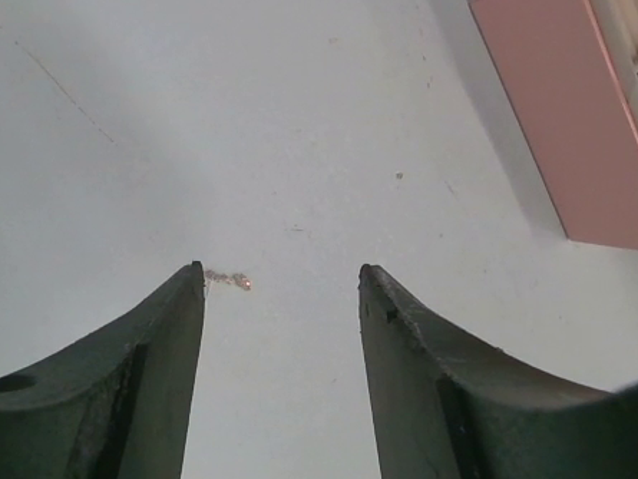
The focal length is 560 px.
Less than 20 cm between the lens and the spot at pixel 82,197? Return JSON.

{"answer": false}

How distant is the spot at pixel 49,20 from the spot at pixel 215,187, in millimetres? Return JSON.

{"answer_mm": 114}

